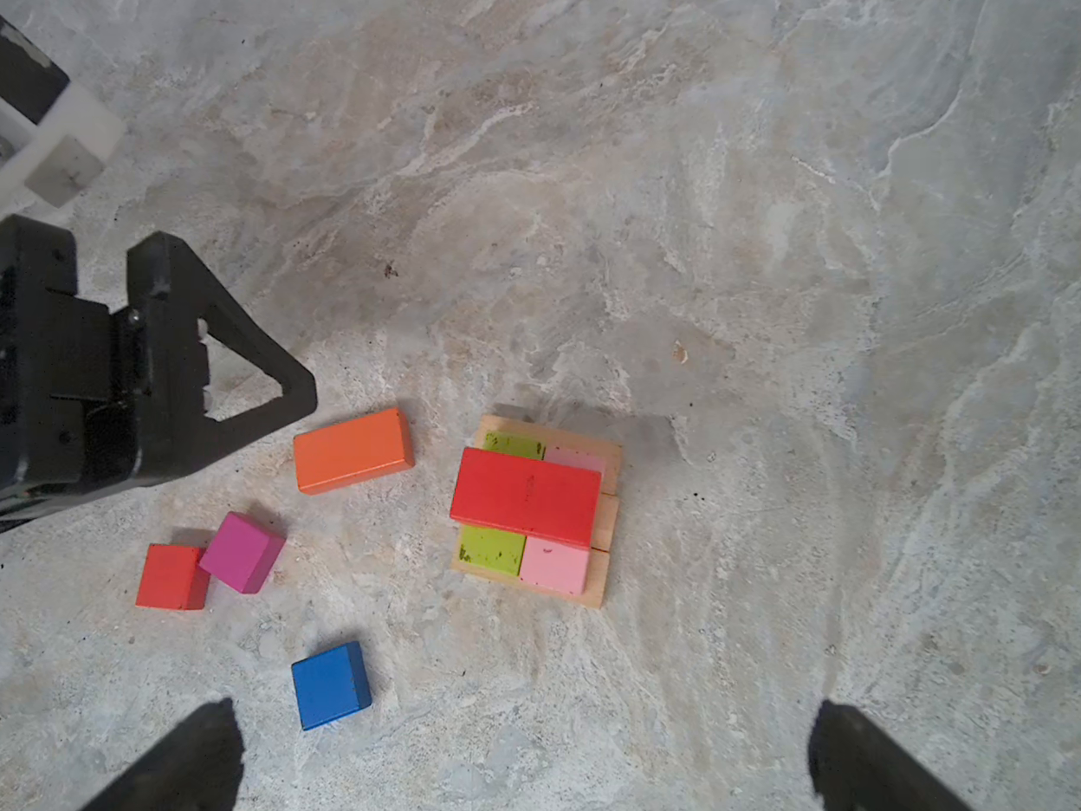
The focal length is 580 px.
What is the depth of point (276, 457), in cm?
33.2
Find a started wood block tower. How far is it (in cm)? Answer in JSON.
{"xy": [536, 493], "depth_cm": 24.4}
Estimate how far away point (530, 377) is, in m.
0.32
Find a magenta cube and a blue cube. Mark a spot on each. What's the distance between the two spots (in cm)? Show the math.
Magenta cube: at (242, 554), depth ≈ 30.3 cm
Blue cube: at (334, 692), depth ≈ 27.8 cm
Difference in the image plane ≈ 7.9 cm
Depth difference = 30.3 − 27.8 = 2.5 cm
Total distance = √(difference in the image plane² + depth difference²) = √(7.9² + 2.5²) = 8.3 cm
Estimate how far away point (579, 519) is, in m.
0.24
